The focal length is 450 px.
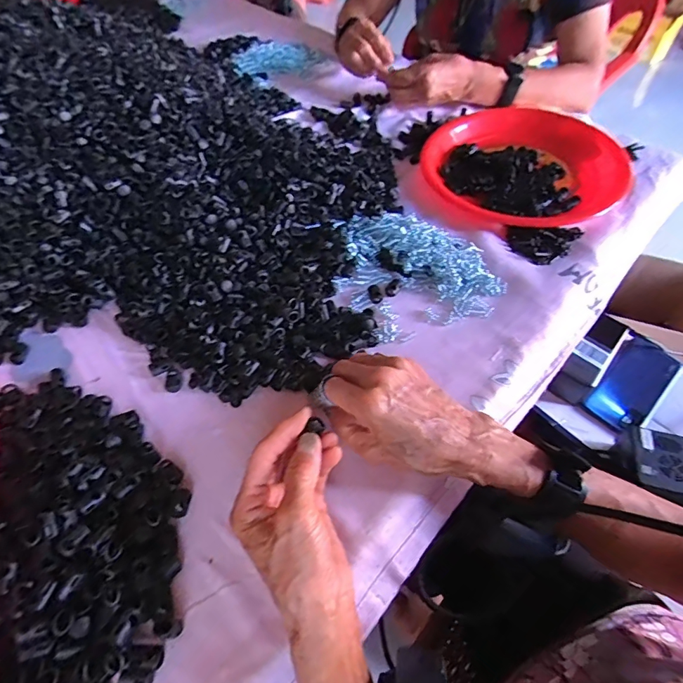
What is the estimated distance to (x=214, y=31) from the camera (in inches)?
37.21

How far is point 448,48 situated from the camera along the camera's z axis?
91.1 centimetres

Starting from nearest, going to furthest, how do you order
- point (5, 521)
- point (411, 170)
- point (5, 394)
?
point (5, 521) < point (5, 394) < point (411, 170)

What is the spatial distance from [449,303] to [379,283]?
7.8cm

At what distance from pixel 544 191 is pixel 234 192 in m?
0.396

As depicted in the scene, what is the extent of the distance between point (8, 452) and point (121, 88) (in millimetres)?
429

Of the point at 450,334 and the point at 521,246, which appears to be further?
the point at 521,246

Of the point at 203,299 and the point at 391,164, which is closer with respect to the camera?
the point at 203,299

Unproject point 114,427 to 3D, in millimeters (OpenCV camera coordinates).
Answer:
(-189, 72, 375)

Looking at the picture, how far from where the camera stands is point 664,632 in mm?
390

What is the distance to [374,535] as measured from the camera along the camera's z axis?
0.335m

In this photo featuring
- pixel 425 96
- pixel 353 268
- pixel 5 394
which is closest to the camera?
pixel 5 394

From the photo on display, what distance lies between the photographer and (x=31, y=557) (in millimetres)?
297

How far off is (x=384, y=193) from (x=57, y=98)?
39.1cm

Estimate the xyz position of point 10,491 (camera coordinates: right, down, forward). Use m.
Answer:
(-0.241, 0.109, 0.328)

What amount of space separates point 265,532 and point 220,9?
3.946 ft

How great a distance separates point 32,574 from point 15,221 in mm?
347

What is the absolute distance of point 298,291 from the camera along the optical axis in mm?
451

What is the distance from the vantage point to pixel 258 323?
1.401 ft

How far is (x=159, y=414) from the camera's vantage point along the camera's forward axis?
390mm

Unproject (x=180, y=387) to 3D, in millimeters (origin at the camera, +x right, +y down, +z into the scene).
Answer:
(-146, 42, 408)

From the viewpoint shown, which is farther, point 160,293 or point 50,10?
point 50,10

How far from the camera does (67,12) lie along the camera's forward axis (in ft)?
2.429
